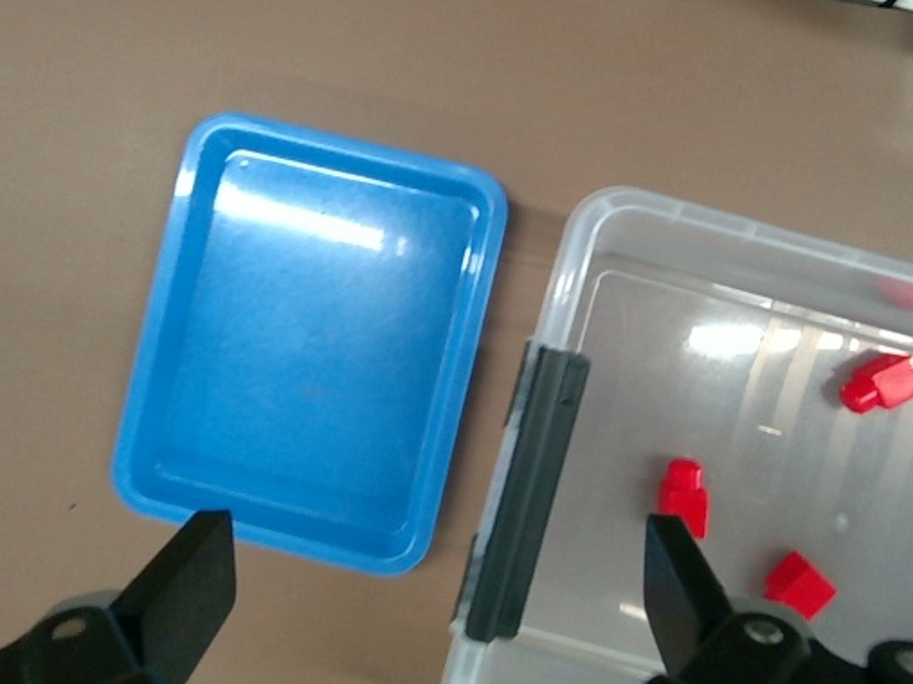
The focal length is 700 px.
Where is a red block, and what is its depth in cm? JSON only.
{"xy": [681, 494], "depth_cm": 54.0}
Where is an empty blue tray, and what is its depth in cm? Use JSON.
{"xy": [164, 391], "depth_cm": 57.7}
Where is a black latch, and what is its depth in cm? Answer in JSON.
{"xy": [523, 515], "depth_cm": 40.8}
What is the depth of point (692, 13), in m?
0.574
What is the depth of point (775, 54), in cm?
57.3
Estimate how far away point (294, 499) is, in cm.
58.1
